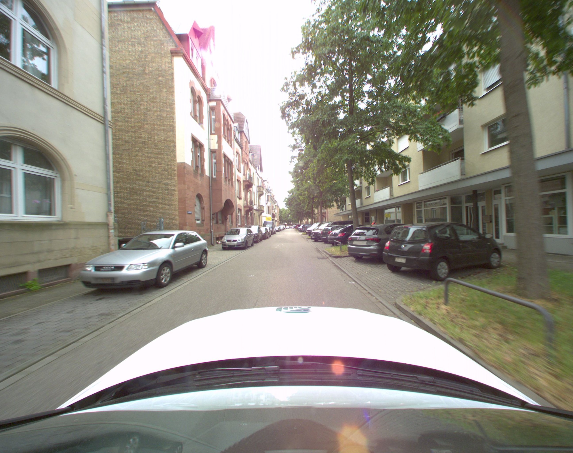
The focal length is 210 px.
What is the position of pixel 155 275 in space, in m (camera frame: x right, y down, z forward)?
(-3.31, 1.22, 5.25)

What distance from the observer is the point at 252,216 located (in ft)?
120

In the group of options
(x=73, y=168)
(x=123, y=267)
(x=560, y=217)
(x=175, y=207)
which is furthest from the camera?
(x=175, y=207)

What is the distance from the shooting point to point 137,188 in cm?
1341

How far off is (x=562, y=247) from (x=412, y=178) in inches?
402

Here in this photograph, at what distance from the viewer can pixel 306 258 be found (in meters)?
10.2

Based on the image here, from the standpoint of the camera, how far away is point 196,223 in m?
14.9

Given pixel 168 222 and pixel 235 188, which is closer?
pixel 168 222

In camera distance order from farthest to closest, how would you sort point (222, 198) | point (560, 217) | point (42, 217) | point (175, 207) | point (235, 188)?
point (235, 188), point (222, 198), point (175, 207), point (560, 217), point (42, 217)

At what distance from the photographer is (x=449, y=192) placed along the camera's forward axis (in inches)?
491

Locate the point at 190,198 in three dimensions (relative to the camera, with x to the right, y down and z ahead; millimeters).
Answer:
(-6553, -1756, 14055)

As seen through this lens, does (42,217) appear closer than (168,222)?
Yes

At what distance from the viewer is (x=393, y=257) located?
6.19 meters

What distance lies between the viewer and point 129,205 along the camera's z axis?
13.4 metres

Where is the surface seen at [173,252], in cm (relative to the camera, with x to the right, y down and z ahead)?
(-328, 76, 604)

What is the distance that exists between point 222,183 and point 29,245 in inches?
508

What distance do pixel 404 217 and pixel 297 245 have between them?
979 centimetres

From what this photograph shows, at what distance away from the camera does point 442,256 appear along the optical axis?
230 inches

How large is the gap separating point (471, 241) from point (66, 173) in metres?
11.8

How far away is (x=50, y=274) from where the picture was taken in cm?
586

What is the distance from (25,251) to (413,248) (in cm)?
970

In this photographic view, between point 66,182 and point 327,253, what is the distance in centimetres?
1021

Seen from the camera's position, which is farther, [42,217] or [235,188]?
[235,188]
